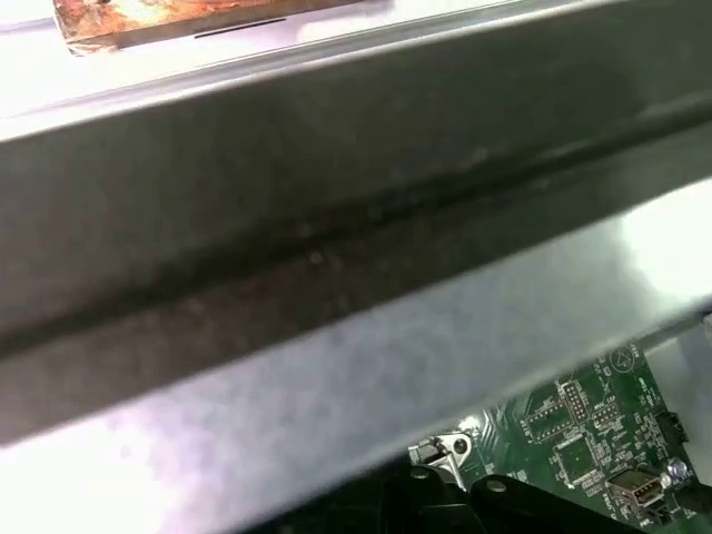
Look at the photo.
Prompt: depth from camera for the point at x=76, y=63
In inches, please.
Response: The distance from the camera to the point at x=76, y=63 comes out to 7.5 inches.

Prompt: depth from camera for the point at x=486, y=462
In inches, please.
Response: The distance from the camera to the point at x=486, y=462 comes out to 6.8 inches.

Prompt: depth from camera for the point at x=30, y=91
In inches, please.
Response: The distance from the camera to the point at x=30, y=91 comes out to 7.2 inches.

